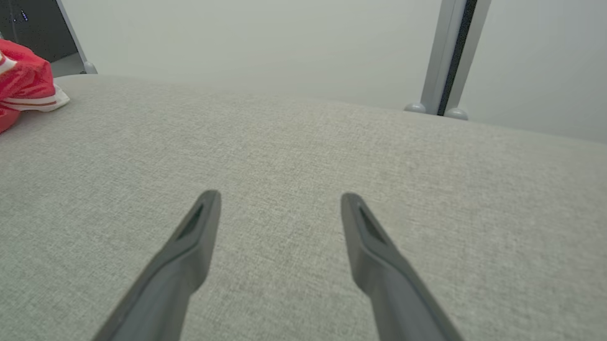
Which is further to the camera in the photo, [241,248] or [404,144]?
[404,144]

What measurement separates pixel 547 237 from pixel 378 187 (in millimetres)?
96

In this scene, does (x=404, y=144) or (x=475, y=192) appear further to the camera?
(x=404, y=144)

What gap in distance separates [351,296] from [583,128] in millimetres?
565

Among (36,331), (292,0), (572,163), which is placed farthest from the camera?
(292,0)

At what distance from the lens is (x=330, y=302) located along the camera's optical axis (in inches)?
5.51

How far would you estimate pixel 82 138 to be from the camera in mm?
276

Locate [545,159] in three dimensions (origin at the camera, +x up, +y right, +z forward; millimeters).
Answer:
(8, 184, 237)

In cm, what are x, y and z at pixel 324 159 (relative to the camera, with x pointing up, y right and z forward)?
(0.8, 1.5, 23.4)

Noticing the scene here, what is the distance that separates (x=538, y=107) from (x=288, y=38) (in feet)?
1.497

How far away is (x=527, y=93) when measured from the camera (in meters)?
0.503

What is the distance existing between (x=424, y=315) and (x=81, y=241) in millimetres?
194

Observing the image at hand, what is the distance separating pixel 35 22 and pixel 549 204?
2256 millimetres

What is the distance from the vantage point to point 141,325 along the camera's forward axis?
5.9 centimetres

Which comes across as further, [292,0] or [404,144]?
[292,0]

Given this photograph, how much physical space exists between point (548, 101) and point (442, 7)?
225 millimetres

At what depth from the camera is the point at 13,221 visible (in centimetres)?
18.8

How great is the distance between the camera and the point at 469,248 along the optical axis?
16.4 cm

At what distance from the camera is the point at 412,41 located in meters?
0.529

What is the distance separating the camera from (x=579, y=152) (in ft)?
0.816

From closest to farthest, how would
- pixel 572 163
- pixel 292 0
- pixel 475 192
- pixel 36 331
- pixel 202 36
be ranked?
pixel 36 331
pixel 475 192
pixel 572 163
pixel 292 0
pixel 202 36

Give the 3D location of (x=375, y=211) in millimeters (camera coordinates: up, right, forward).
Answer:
(-25, 44, 187)

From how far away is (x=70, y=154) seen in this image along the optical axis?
9.90 inches
